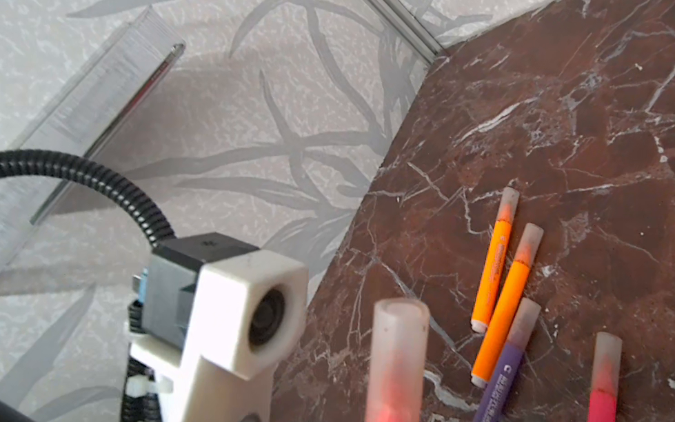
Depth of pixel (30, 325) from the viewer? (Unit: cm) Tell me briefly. The z-distance from the camera to pixel (30, 325) is 60.5 cm.
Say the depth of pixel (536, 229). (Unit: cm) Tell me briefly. From where the picture was taken, pixel (536, 229) is about 39.1 cm away.
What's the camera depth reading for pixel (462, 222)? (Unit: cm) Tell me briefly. Along the camera's viewing axis, pixel (462, 222) is 49.3 cm out.
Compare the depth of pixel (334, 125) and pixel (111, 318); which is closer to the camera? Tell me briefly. In the depth comparison of pixel (334, 125) and pixel (111, 318), the closer one is pixel (111, 318).
